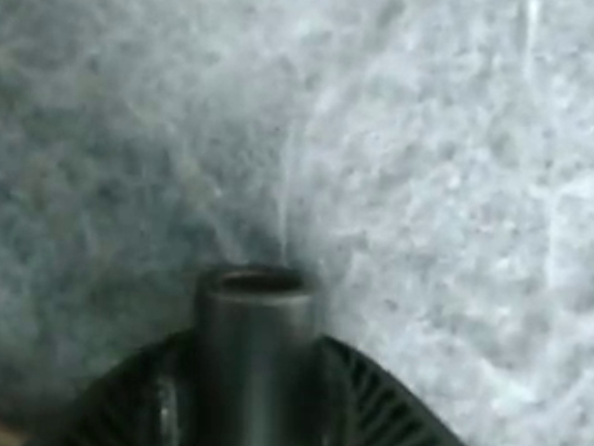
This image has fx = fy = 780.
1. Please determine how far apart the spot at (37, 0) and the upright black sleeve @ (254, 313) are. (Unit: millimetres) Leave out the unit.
60
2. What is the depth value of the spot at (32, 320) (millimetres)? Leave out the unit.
119
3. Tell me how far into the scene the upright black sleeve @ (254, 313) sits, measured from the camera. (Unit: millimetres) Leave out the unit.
102
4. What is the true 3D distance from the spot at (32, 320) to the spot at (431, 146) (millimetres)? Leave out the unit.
67
